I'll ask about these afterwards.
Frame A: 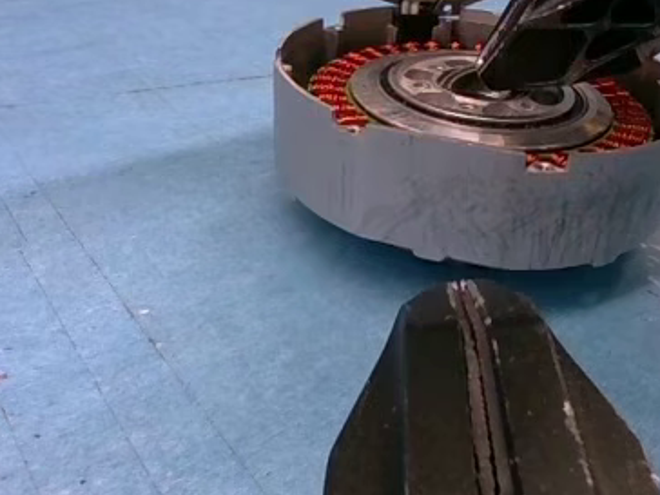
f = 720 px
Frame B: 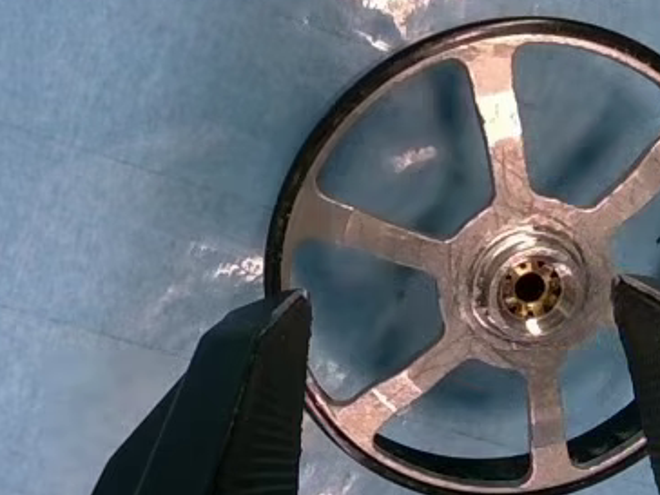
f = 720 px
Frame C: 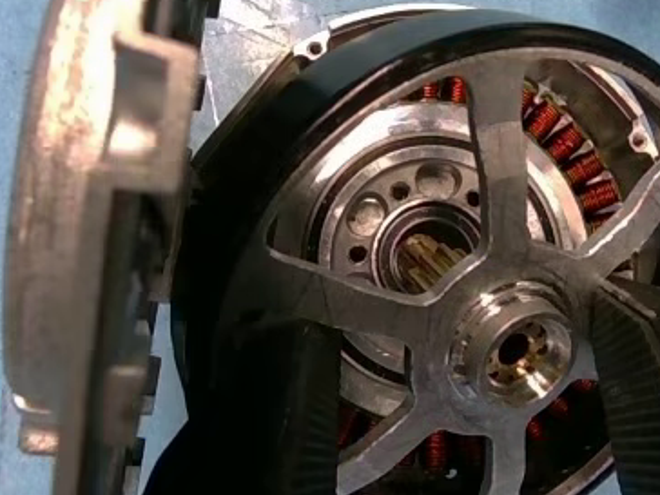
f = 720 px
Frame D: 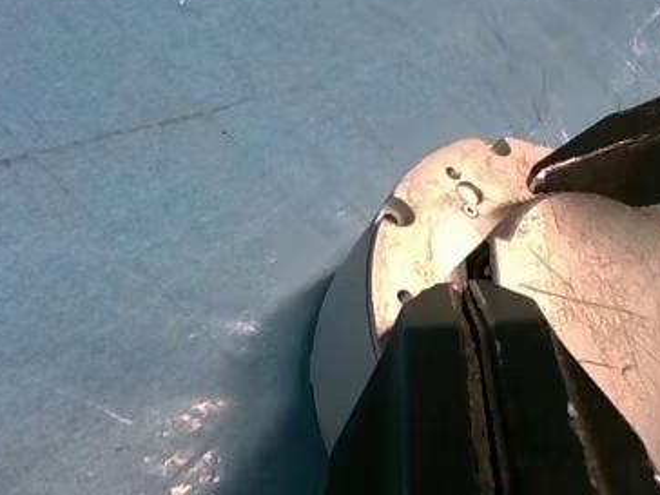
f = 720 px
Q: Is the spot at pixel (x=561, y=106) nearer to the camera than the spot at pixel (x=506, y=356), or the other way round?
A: The spot at pixel (x=506, y=356), by the look of it.
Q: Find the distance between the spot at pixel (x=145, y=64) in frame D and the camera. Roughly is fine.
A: Depth: 7 inches.
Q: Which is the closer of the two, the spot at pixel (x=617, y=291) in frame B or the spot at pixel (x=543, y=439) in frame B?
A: Going with the spot at pixel (x=617, y=291) in frame B.
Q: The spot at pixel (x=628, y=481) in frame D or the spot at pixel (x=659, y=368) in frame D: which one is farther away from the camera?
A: the spot at pixel (x=659, y=368) in frame D
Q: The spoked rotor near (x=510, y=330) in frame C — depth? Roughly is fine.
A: The spoked rotor near (x=510, y=330) in frame C sits about 4 inches away.
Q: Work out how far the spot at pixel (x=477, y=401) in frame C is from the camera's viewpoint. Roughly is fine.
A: The camera is 4 inches from the spot at pixel (x=477, y=401) in frame C.
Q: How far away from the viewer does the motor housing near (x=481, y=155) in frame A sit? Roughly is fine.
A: 5 inches from the camera.
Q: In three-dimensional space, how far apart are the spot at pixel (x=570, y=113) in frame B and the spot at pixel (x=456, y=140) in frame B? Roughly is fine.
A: My estimate is 1 inch.
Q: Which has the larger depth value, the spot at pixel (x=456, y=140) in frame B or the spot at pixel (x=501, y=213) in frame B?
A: The spot at pixel (x=456, y=140) in frame B sits farther back.
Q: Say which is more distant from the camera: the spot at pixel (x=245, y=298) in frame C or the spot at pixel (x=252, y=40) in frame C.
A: The spot at pixel (x=252, y=40) in frame C sits farther back.
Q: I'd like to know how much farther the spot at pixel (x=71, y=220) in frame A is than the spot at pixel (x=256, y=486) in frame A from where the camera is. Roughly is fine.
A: The gap is 2 inches.
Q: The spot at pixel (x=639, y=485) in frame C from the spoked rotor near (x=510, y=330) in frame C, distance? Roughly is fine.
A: About 1 inch apart.
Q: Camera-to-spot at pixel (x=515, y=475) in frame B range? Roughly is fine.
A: Estimated at 5 inches.
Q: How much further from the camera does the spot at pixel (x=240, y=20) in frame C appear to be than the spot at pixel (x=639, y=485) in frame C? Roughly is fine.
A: That's about 3 inches.
